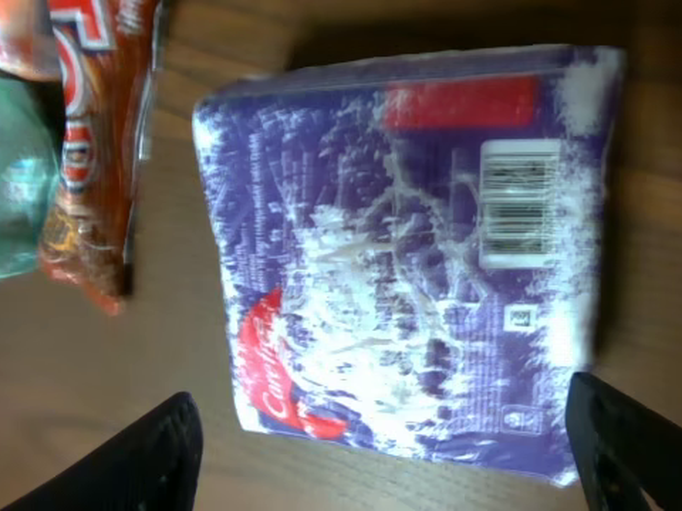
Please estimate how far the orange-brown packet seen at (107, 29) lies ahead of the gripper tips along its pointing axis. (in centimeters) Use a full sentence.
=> The orange-brown packet seen at (107, 29) lies ahead of the gripper tips, along the gripper axis, by 11.4 cm.
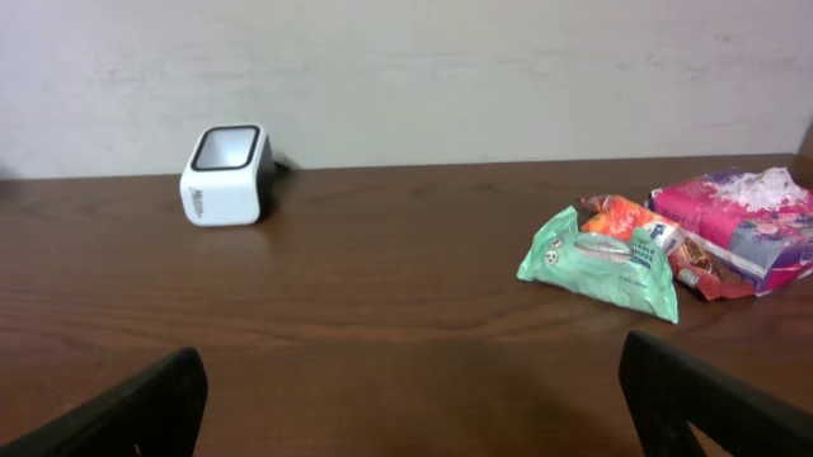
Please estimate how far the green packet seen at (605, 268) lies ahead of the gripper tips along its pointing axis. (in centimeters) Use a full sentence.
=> The green packet seen at (605, 268) lies ahead of the gripper tips, along the gripper axis, by 22.0 cm.
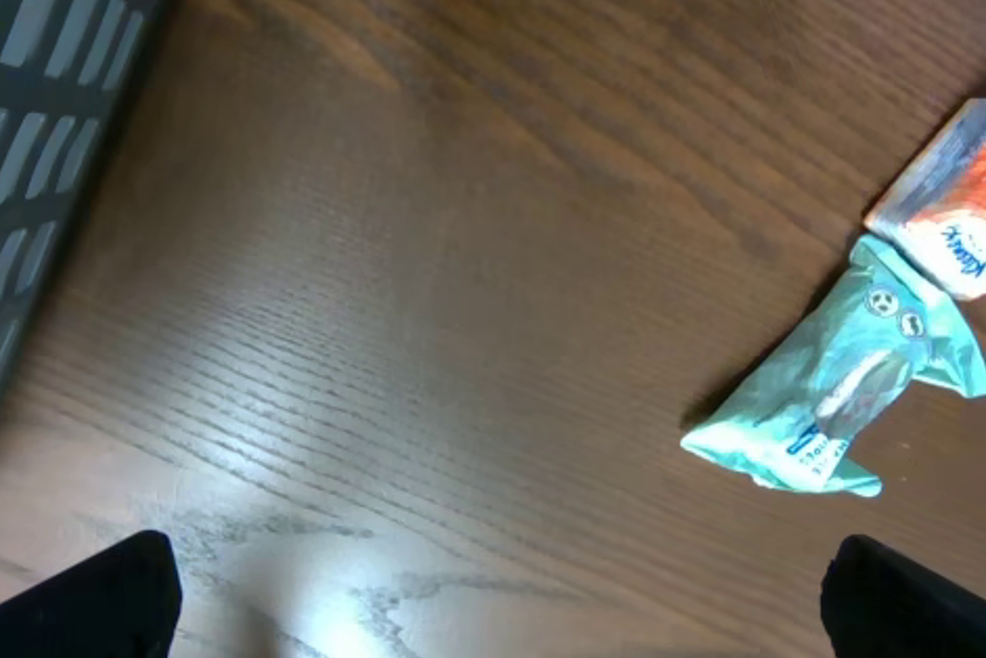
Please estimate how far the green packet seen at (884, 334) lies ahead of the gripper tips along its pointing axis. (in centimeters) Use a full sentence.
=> The green packet seen at (884, 334) lies ahead of the gripper tips, along the gripper axis, by 18.4 cm.
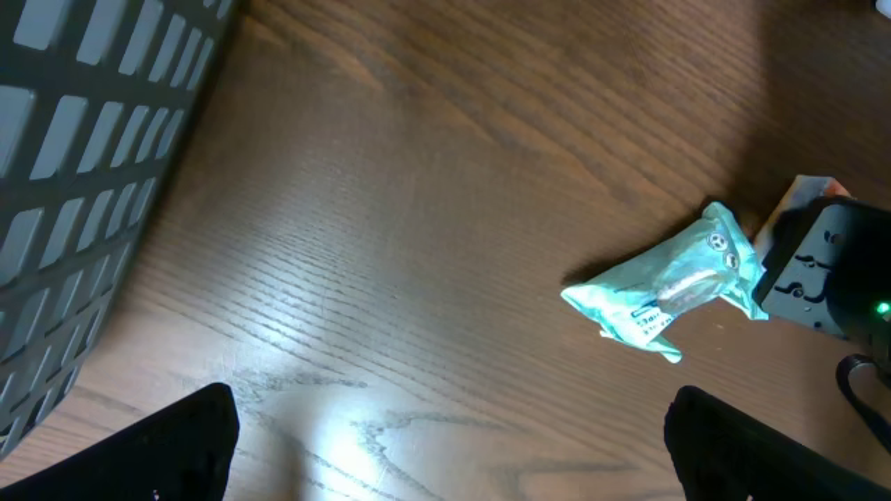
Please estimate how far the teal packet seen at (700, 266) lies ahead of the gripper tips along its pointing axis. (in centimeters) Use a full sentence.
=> The teal packet seen at (700, 266) lies ahead of the gripper tips, along the gripper axis, by 17.9 cm.
